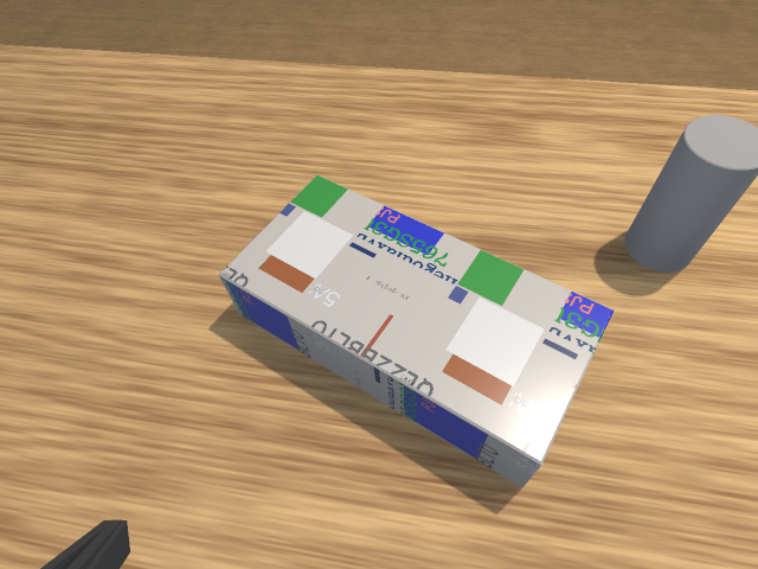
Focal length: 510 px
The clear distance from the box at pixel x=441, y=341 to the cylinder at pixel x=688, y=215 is 58 mm.
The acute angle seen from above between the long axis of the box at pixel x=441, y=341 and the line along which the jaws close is 33 deg.
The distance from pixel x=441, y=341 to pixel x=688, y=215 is 123 mm.
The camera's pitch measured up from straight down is 34 deg.
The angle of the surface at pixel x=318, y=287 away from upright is 90 deg.
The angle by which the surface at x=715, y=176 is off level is 90 deg.
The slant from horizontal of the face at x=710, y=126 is 0 deg.
